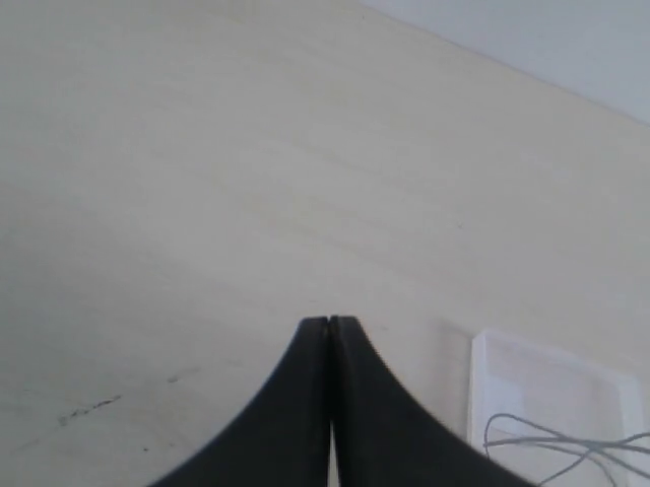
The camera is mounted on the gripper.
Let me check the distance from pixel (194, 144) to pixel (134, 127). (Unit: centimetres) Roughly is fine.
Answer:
4 cm.
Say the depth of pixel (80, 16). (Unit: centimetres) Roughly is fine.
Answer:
41 cm.
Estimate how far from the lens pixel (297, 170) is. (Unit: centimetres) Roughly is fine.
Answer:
38 cm.
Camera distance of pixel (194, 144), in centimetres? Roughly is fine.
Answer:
37 cm.
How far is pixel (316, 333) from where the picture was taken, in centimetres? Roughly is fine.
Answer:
10 cm.
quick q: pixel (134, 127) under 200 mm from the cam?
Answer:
No.
